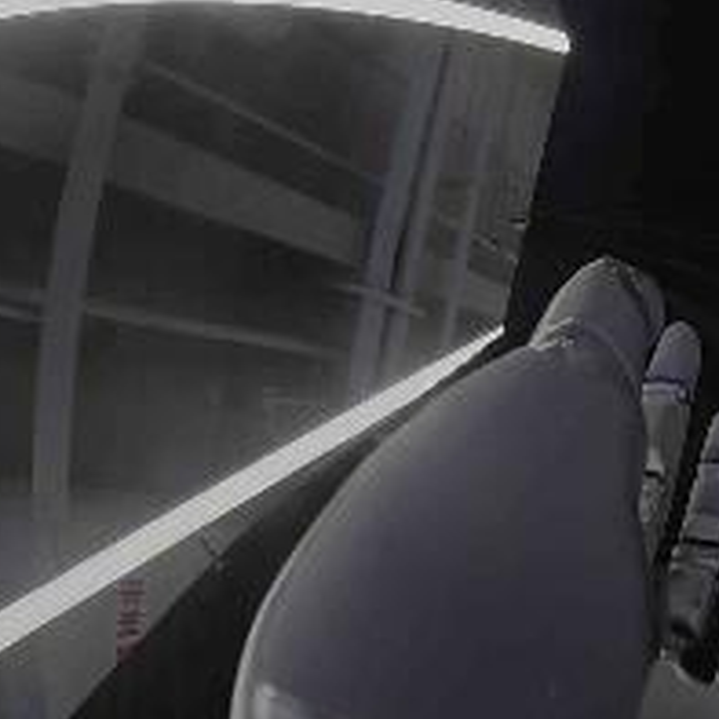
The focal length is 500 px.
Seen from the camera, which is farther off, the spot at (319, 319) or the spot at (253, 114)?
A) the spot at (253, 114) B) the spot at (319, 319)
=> B
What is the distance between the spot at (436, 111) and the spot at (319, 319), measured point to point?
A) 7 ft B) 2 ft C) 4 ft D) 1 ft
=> C
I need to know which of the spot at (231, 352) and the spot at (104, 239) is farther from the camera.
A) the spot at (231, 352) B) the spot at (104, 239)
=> A
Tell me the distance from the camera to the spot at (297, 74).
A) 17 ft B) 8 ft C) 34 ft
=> B
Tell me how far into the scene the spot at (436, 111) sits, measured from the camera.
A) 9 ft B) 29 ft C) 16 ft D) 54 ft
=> A
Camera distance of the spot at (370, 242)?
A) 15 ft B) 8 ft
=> B
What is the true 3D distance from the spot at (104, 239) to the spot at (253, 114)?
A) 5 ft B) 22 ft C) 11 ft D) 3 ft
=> D
